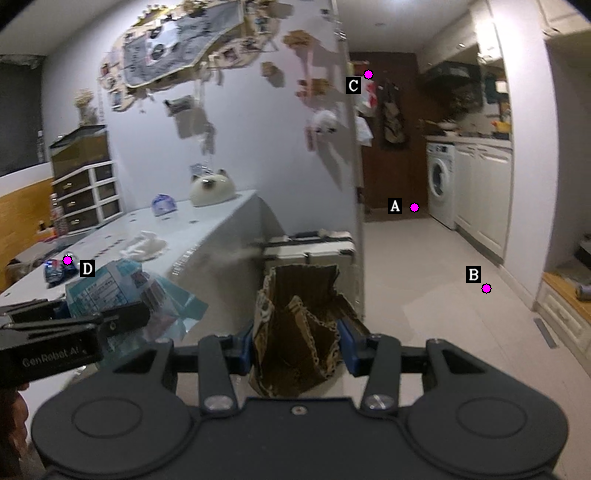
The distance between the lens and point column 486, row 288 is 1.48 metres.
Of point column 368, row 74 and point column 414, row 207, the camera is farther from point column 414, row 207.
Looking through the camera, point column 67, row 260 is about 0.48 metres away.
